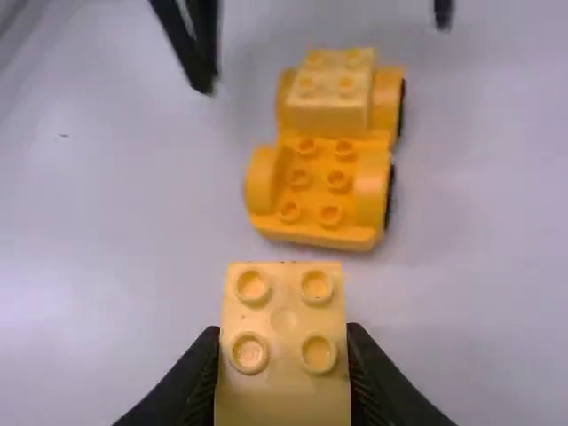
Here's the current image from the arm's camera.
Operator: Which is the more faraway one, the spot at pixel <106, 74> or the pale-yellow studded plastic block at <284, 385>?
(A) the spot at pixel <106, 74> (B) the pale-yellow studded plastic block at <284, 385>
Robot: (A)
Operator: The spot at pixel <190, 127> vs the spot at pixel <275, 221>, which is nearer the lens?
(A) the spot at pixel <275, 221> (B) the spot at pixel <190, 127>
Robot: (A)
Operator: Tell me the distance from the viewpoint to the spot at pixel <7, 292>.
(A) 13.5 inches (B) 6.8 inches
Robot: (B)
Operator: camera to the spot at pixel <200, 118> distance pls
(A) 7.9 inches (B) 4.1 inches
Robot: (A)
